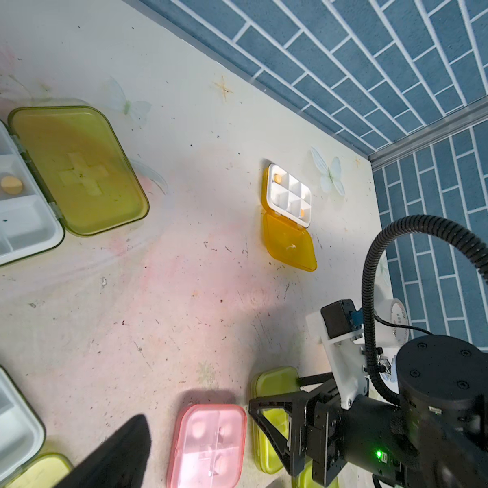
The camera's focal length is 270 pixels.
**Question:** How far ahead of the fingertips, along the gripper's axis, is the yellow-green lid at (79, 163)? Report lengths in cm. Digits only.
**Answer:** 18.0

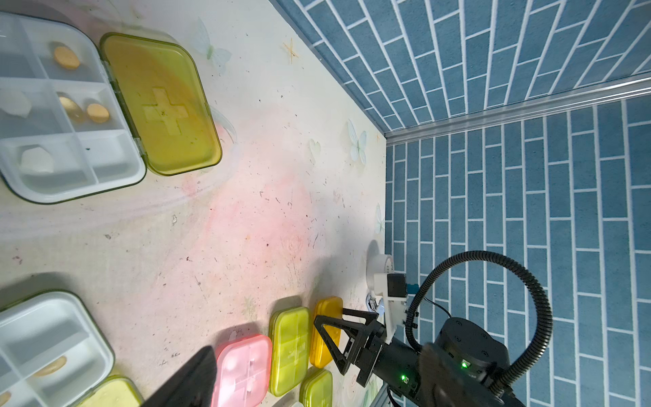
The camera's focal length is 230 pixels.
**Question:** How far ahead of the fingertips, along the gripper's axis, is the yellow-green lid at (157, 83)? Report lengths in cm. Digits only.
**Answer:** 16.3

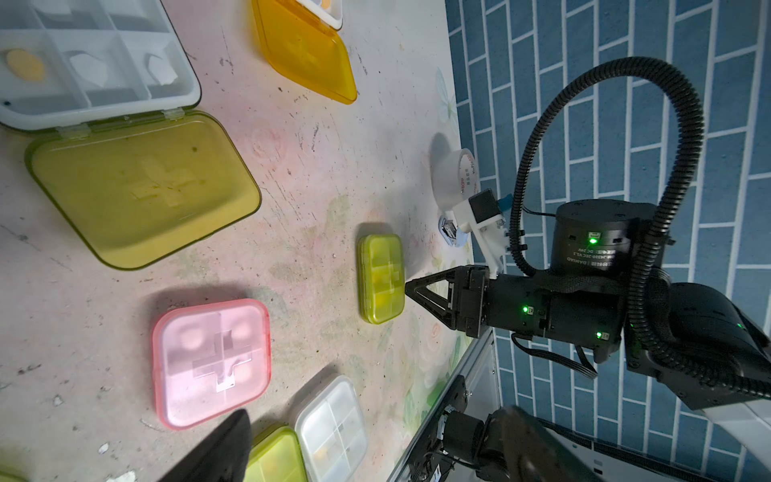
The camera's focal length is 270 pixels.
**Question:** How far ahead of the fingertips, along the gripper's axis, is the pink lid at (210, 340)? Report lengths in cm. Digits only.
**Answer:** 7.4

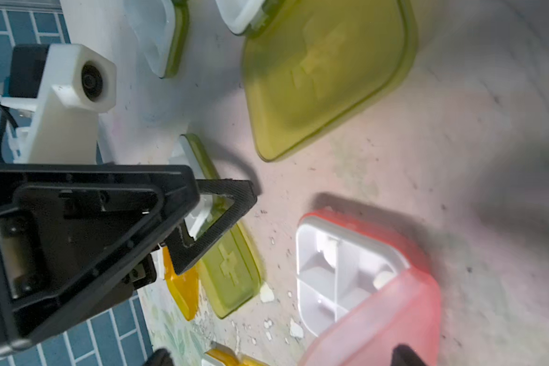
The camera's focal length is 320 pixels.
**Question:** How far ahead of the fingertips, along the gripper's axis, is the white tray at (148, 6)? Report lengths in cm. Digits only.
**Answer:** 22.3

